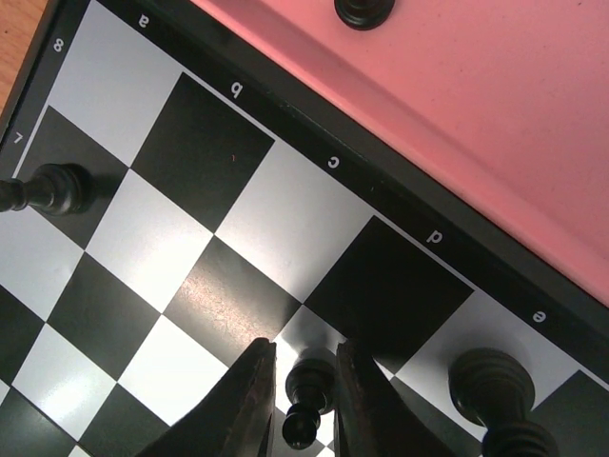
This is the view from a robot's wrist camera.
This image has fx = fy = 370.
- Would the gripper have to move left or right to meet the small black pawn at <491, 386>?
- Right
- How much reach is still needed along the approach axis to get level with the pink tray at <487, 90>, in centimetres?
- 3 centimetres
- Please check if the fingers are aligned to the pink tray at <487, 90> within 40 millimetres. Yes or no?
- No
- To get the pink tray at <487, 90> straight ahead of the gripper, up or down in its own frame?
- Up
